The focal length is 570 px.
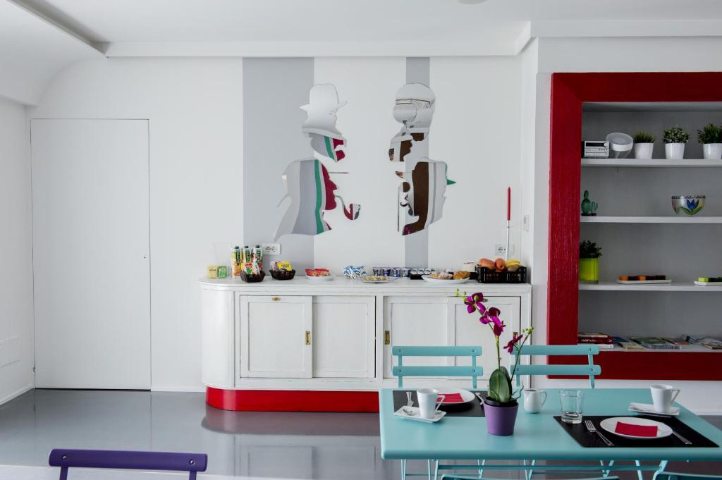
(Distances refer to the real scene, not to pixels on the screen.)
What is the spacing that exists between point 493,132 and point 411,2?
4.56 feet

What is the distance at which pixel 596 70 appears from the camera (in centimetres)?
421

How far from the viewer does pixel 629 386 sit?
426 centimetres

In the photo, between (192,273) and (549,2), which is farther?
(192,273)

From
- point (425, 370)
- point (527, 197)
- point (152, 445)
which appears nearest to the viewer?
point (425, 370)

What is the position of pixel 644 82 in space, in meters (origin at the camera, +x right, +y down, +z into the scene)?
(2.08, -1.15, 4.15)

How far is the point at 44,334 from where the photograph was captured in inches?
193

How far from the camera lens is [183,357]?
4.89m

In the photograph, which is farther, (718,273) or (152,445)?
(718,273)

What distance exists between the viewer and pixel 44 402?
15.0ft

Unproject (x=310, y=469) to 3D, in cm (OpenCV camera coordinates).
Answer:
(-30, 139, 342)

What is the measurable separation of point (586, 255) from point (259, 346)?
2640 mm

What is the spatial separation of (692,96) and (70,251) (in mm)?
5115

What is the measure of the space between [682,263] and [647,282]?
0.55 m

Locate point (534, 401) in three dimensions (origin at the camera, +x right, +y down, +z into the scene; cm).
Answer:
(71, 66, 232)

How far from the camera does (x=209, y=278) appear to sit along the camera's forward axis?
471 cm

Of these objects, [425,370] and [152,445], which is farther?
[152,445]

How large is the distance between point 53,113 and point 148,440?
2.88 meters

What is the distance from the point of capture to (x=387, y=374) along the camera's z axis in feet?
14.4

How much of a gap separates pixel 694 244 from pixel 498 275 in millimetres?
1672

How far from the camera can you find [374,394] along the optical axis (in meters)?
4.39

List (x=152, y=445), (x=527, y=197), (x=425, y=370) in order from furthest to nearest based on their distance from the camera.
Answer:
1. (x=527, y=197)
2. (x=152, y=445)
3. (x=425, y=370)

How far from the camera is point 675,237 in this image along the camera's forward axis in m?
4.61
